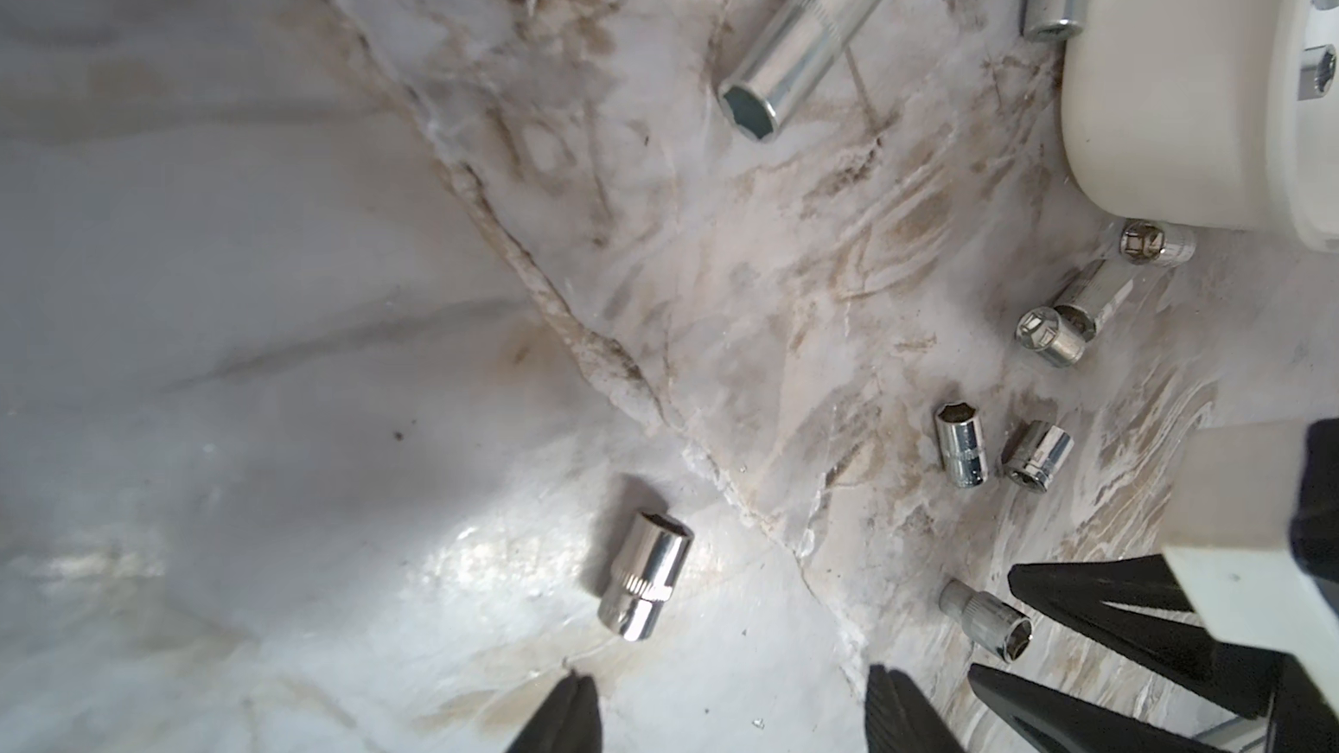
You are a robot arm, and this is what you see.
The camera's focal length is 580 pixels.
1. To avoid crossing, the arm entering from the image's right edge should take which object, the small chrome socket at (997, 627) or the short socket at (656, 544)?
The small chrome socket
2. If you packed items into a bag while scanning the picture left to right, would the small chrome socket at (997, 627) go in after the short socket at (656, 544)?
Yes
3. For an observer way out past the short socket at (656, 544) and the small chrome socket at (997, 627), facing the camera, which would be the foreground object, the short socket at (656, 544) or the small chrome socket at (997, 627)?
The small chrome socket
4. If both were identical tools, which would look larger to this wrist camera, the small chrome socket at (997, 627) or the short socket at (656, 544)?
The short socket
